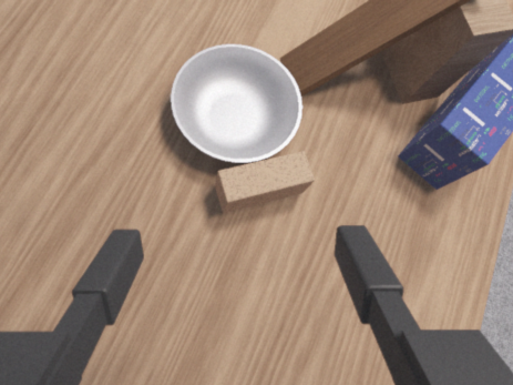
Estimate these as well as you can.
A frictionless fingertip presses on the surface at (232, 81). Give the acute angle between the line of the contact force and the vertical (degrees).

Approximately 28°

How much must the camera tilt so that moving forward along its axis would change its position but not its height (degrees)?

Approximately 69°

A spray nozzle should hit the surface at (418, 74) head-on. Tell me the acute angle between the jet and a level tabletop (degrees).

Approximately 0°

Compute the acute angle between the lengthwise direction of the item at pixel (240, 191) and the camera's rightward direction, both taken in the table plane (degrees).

Approximately 18°

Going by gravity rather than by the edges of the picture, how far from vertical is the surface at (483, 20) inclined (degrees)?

Approximately 90°

